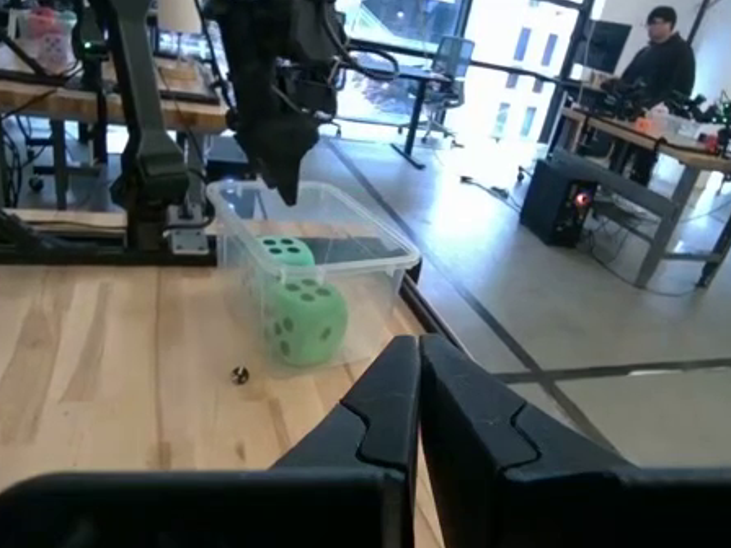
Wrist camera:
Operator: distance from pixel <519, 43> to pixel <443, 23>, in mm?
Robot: 737 mm
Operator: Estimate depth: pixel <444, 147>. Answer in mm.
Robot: 4811 mm
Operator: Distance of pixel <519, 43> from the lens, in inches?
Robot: 185.5 in
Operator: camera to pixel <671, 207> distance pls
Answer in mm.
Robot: 2958 mm
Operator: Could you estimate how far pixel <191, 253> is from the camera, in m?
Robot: 0.783 m
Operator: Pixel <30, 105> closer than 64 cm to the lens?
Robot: No
